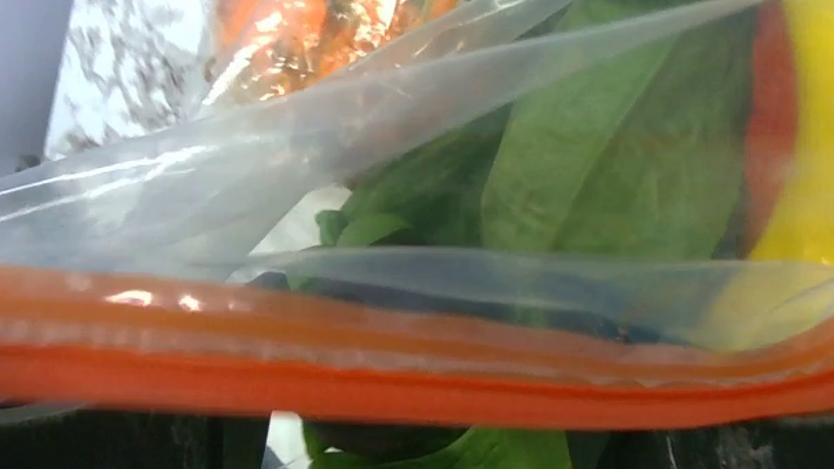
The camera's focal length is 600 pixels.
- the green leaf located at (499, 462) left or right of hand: Right
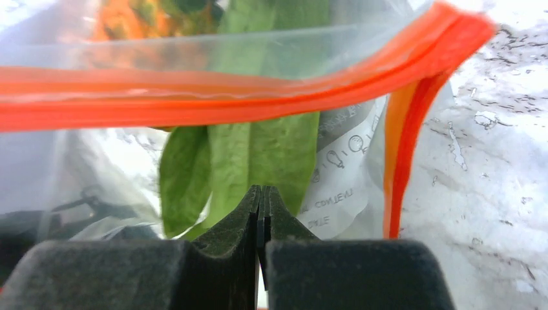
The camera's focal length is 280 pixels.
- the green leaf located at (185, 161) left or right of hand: Left
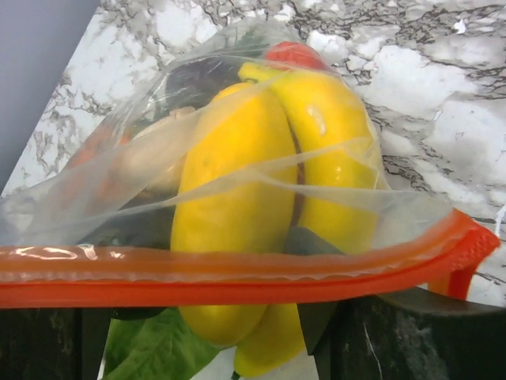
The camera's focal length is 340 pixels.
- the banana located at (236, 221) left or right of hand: Right
